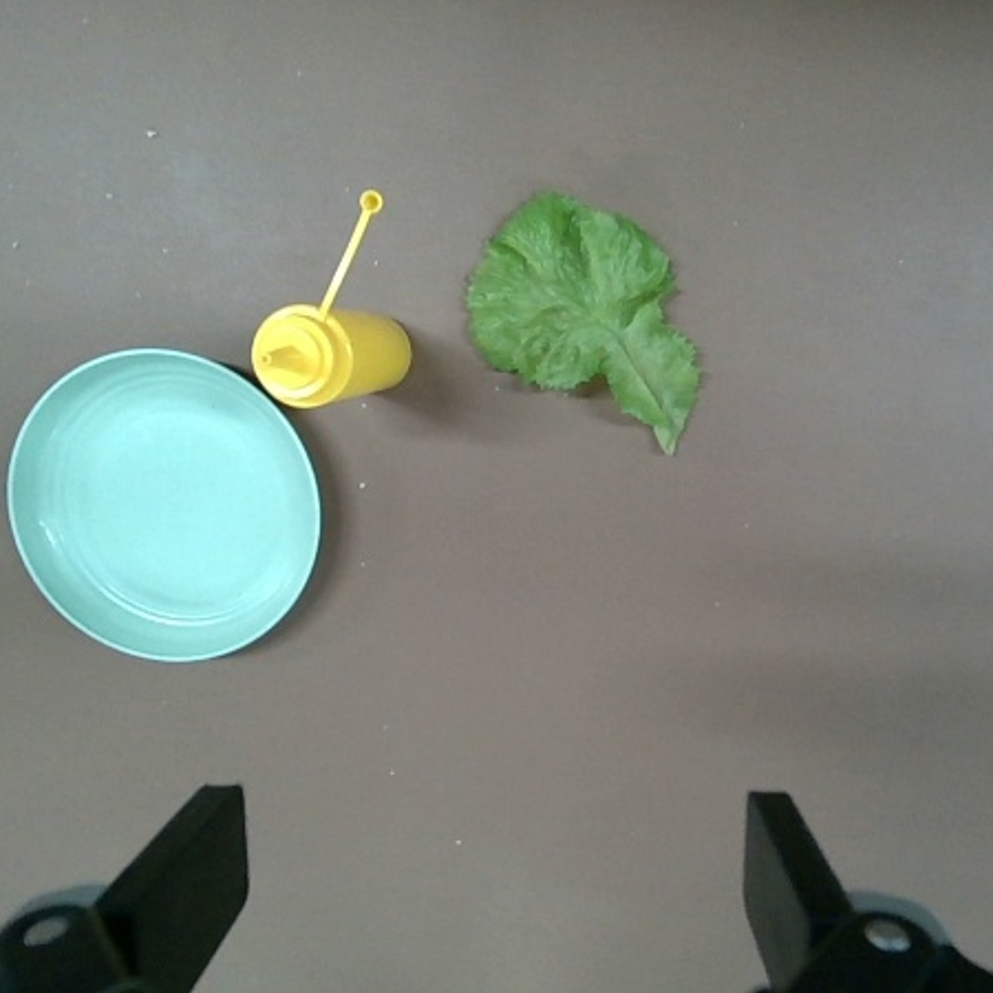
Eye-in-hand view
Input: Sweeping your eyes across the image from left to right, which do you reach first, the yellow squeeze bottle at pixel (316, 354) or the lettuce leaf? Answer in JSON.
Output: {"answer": "the yellow squeeze bottle"}
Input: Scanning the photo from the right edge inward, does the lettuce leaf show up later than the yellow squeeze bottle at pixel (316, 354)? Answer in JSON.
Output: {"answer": "no"}
